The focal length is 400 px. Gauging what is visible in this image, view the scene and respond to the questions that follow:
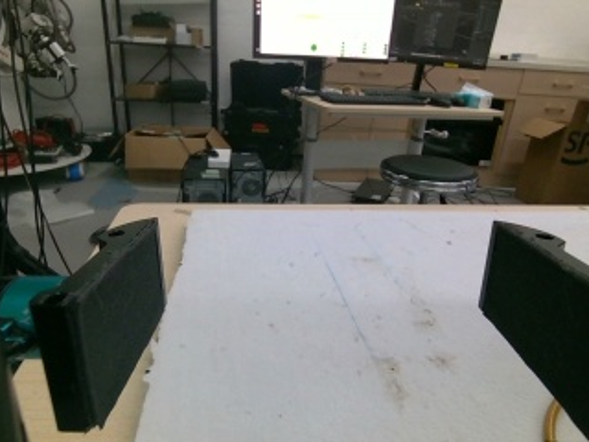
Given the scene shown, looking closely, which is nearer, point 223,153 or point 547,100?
point 223,153

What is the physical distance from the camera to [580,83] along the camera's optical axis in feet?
9.296

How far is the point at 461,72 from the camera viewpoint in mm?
2720

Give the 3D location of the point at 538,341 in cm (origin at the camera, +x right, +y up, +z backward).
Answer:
(5.1, -2.5, -8.5)

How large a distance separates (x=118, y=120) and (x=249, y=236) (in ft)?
10.513

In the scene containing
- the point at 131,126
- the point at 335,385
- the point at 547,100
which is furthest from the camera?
the point at 131,126

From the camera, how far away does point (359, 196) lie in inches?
83.68

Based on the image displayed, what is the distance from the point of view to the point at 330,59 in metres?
1.795

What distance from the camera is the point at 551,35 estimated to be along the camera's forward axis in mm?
3269

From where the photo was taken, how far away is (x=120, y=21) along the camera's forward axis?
117.51 inches

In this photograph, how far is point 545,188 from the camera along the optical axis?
2572 millimetres

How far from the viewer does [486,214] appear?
0.523 metres

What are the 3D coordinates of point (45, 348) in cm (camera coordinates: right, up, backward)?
(-3.9, -2.0, -6.2)

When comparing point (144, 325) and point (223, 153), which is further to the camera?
point (223, 153)

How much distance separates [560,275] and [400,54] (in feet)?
6.781

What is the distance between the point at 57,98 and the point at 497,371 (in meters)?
3.528

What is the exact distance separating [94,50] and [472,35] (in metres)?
2.639

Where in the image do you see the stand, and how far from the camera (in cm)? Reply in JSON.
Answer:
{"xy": [553, 420], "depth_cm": 22.0}
